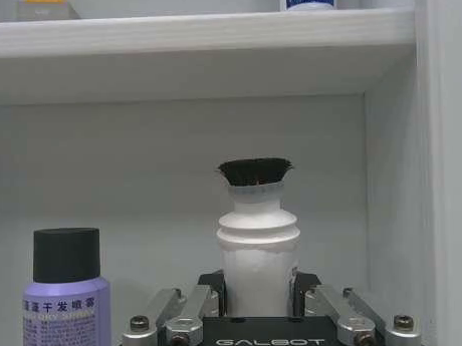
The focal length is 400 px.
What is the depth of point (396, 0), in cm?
19.7
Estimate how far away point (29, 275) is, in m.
0.279
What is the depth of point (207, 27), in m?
0.183
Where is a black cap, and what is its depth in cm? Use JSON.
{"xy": [65, 252], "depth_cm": 20.4}
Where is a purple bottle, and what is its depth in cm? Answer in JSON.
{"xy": [67, 299], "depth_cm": 20.0}
